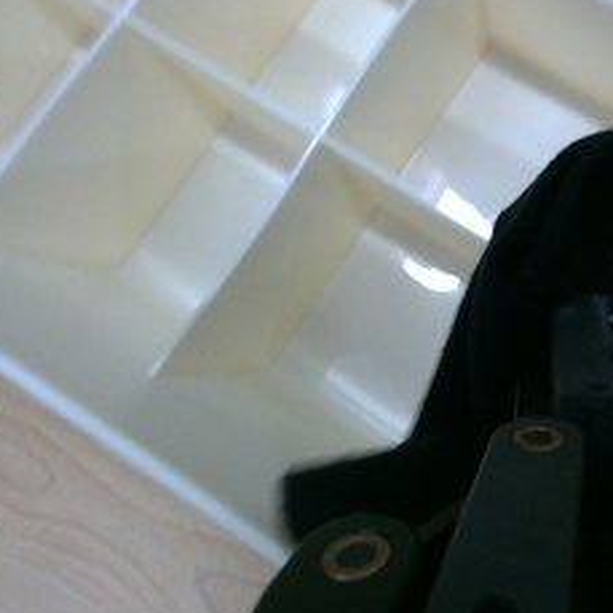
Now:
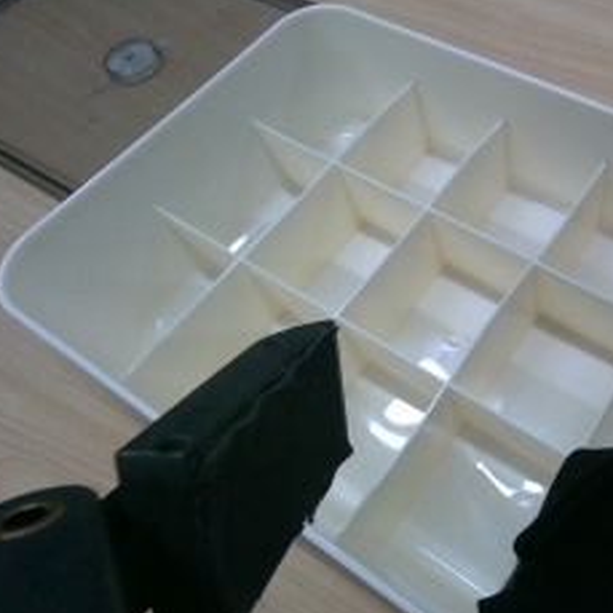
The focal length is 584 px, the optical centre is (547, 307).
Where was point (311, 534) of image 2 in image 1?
[53, 394]
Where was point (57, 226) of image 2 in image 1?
out of view
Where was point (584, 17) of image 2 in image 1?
out of view
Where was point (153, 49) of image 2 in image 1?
out of view
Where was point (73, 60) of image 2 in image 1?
out of view
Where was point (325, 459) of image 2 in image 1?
on the gripper
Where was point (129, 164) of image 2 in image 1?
out of view
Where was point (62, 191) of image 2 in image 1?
out of view
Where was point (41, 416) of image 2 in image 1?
out of view
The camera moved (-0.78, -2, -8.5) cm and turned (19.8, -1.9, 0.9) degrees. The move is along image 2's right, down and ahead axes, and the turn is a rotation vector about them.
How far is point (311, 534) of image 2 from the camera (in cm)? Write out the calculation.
Same point in image 1: (53, 394)
Lens distortion: too large to triangulate
Estimated depth ≈ 17.2 cm
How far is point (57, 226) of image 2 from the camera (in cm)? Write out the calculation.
Same point in image 1: out of view, so can't triangulate
Estimated depth ≈ 23.7 cm
